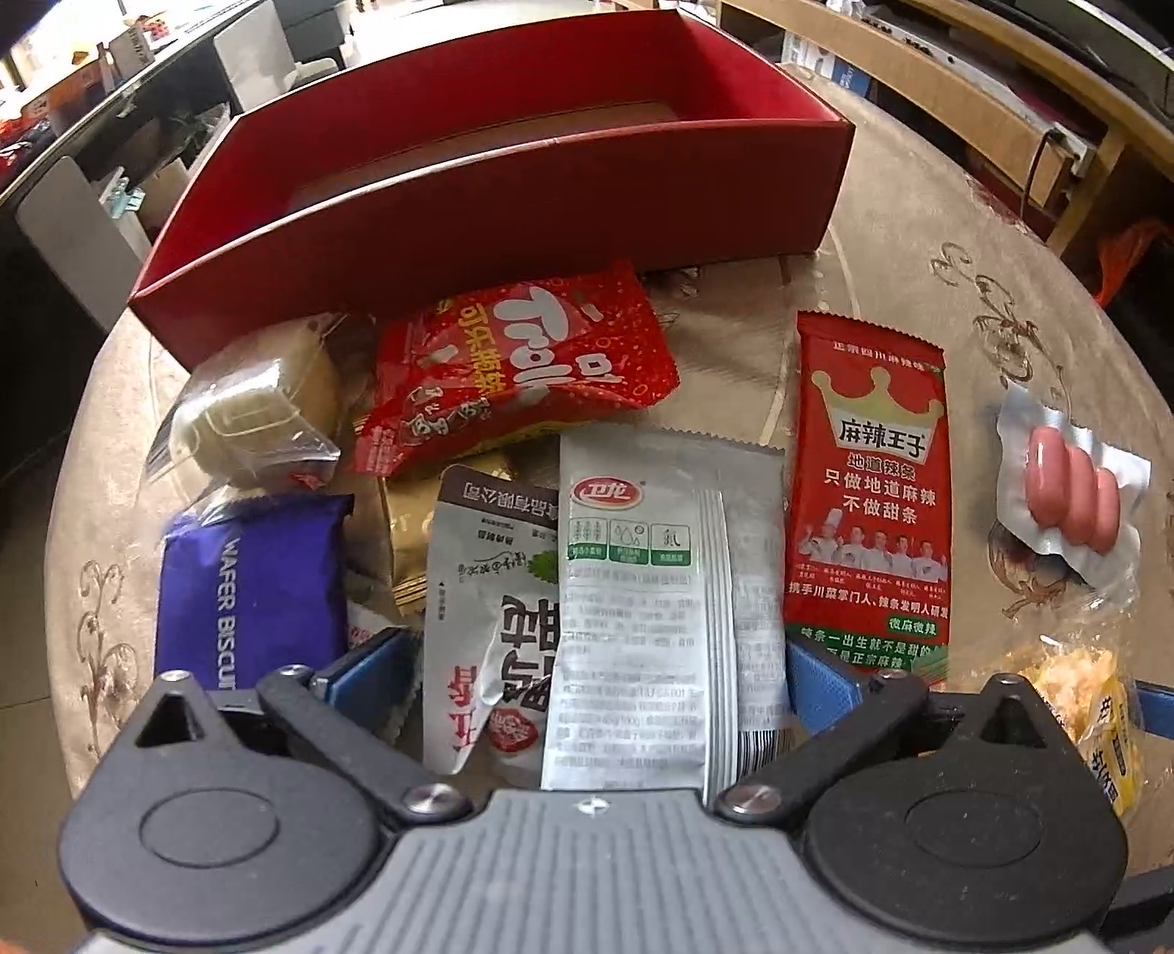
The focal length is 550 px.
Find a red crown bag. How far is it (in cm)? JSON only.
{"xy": [866, 485], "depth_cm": 15.5}
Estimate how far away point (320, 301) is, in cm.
17.0
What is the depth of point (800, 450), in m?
0.16
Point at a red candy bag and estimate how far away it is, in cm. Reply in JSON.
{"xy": [514, 368], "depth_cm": 16.2}
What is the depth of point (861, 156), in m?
0.24
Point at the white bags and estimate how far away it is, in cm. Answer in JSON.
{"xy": [646, 610], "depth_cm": 12.4}
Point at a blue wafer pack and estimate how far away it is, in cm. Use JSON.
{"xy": [250, 580], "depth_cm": 13.3}
